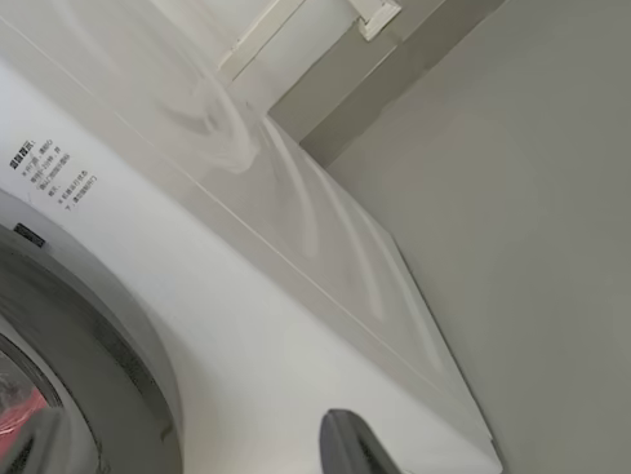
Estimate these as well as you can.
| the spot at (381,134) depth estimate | 1.082 meters |
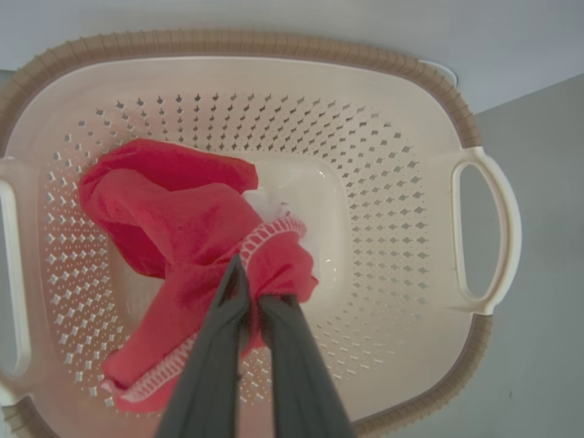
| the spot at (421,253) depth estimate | 0.214 meters |
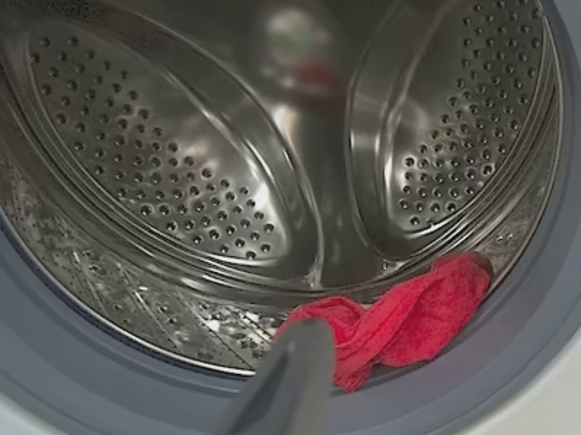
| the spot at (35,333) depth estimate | 0.360 meters |
